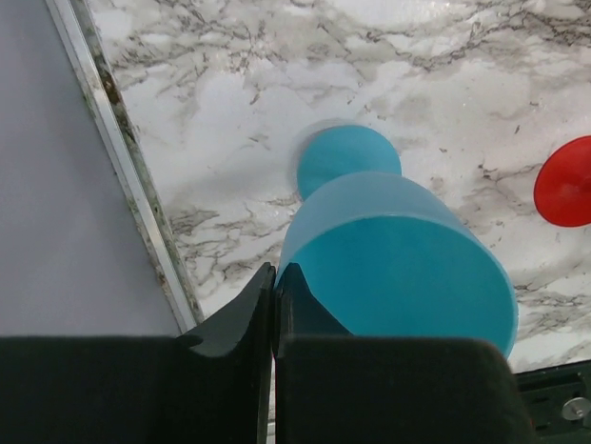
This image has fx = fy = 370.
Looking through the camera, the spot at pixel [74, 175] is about 10.5 in away.
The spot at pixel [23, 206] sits 8.5 in from the camera.
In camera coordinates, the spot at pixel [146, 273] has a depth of 13.1 in.
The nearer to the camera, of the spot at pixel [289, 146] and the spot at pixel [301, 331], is the spot at pixel [301, 331].
